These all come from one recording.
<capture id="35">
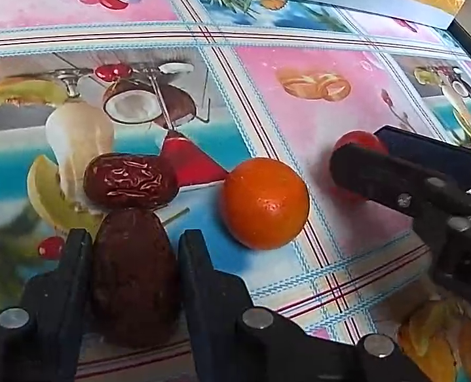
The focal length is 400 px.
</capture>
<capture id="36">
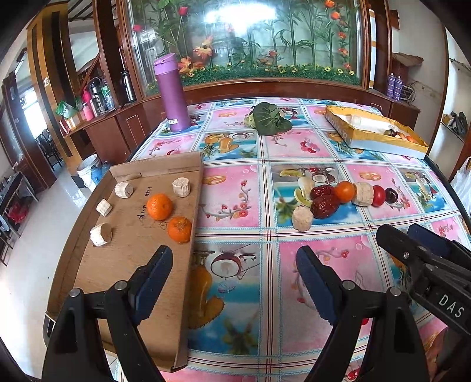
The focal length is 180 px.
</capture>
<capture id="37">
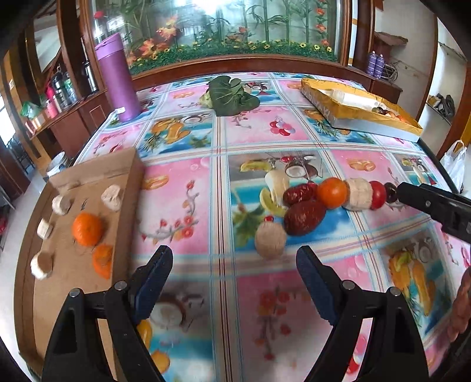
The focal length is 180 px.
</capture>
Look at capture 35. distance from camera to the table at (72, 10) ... 189 mm.
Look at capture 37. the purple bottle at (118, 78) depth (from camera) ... 263 mm.
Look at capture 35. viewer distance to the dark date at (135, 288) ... 104 mm.
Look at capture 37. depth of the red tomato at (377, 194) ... 150 mm.
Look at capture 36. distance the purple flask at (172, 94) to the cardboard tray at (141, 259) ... 397 mm.
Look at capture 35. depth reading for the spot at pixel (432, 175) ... 129 mm.
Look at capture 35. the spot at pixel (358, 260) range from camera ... 166 mm.
